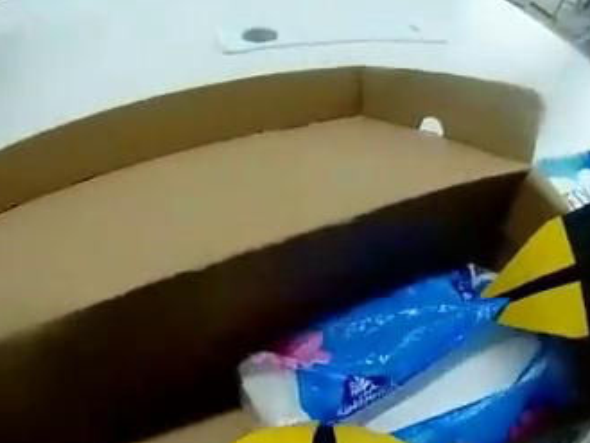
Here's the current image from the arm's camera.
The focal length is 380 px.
delta depth point (361, 158) vs point (90, 260)? Answer in centimeters.
5.7 centimetres.
delta depth point (49, 94) vs point (287, 199)? Answer in centimeters.
16.4 centimetres.
delta depth point (501, 43) vs point (540, 180)? Answer in centimeters.
33.1 centimetres.
Report the point-to-point distance between point (151, 176) and point (287, 199). Answer in centimeters.
About 9.6 centimetres, straight-line.
How far apart are point (501, 43) and point (49, 94) in real space, point to point? Answer in centimeters.
It comes to 60.4 centimetres.
What is the distance between the camera and point (151, 176)? Answer in centimeters.
Point (151, 176) sits about 19.5 centimetres away.
How far is point (90, 260) from point (361, 158)? Answer in centimeters.
The distance is about 12.4 centimetres.
